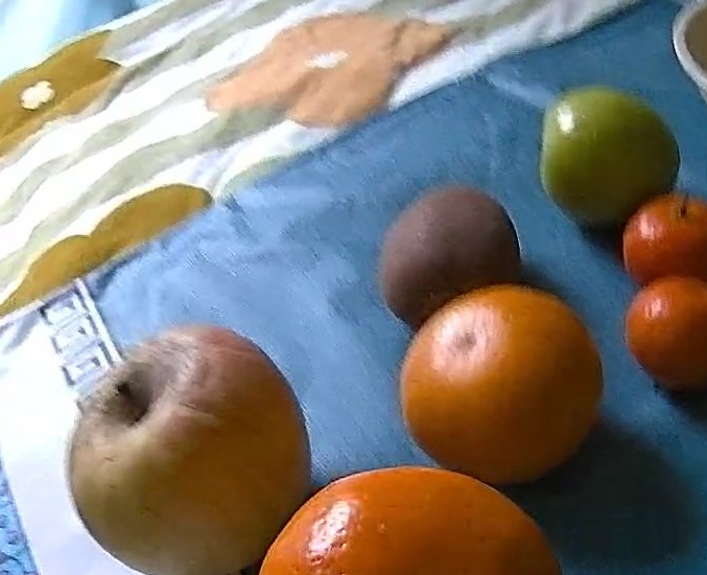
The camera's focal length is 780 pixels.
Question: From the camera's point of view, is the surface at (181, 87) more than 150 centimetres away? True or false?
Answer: False.

